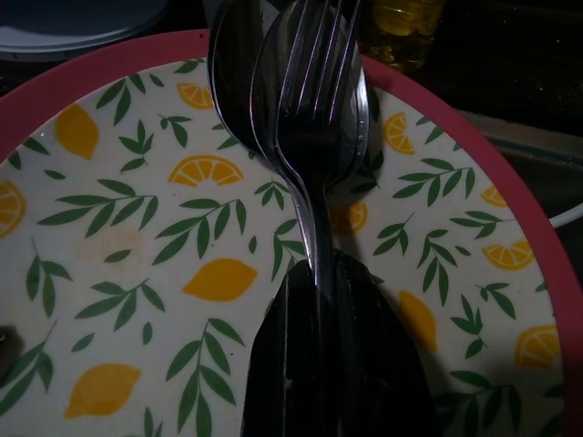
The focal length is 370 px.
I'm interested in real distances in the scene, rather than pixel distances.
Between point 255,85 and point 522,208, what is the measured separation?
116 millimetres

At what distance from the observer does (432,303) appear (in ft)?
0.428

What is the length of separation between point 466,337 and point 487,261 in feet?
0.103

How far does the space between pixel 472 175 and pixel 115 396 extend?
0.151 meters

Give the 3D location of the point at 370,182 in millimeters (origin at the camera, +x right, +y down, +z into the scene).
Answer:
(31, -9, 151)

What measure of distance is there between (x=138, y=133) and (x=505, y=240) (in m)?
0.146

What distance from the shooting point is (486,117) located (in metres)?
0.330

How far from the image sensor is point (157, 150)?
13.9 cm

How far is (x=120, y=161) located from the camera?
0.133m

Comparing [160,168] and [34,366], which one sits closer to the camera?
[34,366]

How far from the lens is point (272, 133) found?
0.392 ft

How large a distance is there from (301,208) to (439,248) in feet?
0.204

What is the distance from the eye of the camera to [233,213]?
12.9 cm

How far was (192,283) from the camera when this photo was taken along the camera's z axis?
0.117m

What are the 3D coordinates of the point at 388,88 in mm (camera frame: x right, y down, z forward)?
(39, -48, 153)

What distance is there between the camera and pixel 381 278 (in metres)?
0.134

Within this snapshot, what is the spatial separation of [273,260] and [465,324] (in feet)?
0.232

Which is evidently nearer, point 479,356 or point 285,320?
point 285,320

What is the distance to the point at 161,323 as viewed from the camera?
0.109 m

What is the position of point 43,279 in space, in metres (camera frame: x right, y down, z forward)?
(-0.075, 0.023, 0.109)
